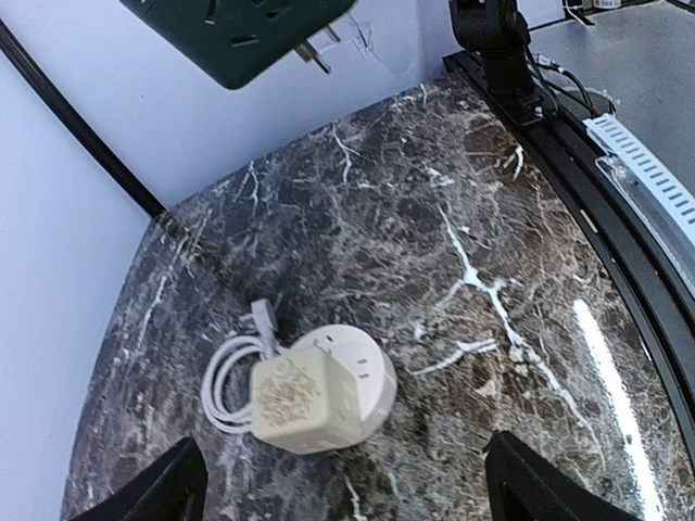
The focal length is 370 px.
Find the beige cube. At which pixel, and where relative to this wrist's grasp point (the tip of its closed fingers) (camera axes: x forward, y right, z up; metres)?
[291,403], offset (0.124, -0.031, -0.032)

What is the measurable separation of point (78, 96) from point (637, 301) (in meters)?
0.976

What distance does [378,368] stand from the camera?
27.0 cm

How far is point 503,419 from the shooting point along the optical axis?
0.749ft

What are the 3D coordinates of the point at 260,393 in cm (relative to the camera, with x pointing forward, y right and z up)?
(23.0, -5.1, -8.6)

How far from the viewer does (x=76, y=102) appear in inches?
24.75

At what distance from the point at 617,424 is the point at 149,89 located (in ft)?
2.831

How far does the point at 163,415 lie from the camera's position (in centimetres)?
37.8

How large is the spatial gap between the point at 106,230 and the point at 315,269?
548 mm

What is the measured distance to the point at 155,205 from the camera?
830mm

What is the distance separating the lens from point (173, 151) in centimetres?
74.7

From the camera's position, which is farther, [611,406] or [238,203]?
[238,203]

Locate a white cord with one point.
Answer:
[223,380]

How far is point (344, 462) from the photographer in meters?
0.261

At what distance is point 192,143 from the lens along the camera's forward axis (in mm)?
738

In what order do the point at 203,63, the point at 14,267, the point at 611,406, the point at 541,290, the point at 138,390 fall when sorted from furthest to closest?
the point at 14,267, the point at 138,390, the point at 541,290, the point at 611,406, the point at 203,63

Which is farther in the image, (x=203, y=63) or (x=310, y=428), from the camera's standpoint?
(x=310, y=428)

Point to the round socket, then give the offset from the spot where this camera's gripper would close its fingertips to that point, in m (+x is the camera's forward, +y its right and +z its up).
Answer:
(364, 380), offset (0.176, 0.017, -0.034)

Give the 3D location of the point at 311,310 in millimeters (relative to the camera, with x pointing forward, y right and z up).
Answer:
(378, -28, -50)

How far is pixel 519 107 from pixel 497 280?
0.257 meters
